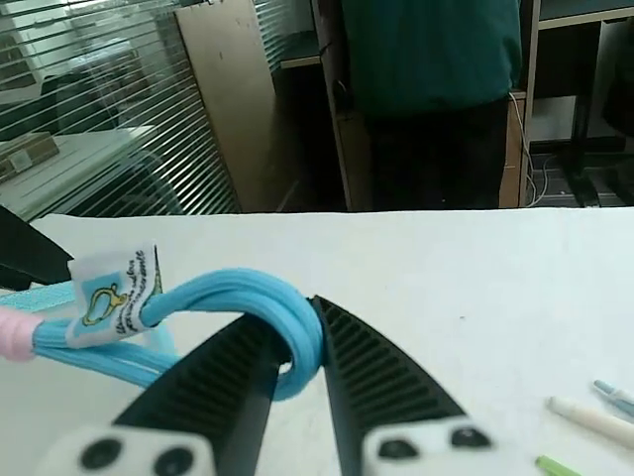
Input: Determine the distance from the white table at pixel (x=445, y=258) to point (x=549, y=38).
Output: I'd say 175.6 cm.
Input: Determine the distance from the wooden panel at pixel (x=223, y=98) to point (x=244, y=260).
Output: I'd say 88.2 cm.
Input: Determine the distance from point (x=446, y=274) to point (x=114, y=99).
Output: I'd say 84.9 cm.
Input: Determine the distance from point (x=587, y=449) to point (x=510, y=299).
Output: I'd say 15.4 cm.
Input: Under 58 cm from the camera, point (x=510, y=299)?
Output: yes
